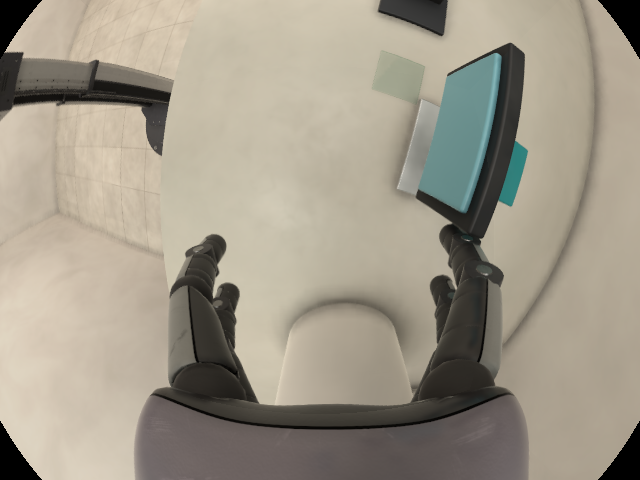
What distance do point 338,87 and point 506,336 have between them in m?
0.622

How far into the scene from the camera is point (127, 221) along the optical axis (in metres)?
1.285

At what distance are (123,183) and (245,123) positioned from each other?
1693 millimetres

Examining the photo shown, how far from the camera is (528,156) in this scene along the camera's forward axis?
0.721ft

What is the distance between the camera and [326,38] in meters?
0.188

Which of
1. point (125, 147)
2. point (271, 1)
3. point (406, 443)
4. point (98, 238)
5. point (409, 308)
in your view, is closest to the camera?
point (406, 443)

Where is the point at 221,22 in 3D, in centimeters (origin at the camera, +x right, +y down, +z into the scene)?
(-13.3, -29.4, 17.3)

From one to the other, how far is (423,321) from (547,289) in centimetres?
33.3

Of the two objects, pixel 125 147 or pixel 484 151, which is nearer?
pixel 484 151

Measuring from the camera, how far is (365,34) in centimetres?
18.3

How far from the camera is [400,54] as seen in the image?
0.625 feet

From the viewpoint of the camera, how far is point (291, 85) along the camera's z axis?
21.6 cm

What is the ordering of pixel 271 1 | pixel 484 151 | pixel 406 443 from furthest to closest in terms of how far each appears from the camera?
pixel 271 1
pixel 484 151
pixel 406 443

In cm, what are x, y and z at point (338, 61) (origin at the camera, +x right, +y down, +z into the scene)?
(2.2, -21.0, 20.1)

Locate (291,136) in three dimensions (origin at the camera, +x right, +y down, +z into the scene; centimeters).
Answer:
(-3.4, -12.3, 24.1)

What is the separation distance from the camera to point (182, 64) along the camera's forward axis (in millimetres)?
197

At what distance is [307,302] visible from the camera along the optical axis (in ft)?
1.097

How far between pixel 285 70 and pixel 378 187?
0.609ft

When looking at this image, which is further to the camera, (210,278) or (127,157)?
(127,157)

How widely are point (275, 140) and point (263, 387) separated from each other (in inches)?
21.25

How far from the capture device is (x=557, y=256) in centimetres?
28.2

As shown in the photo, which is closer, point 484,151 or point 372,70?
point 484,151

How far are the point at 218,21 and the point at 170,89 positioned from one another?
2.795 feet
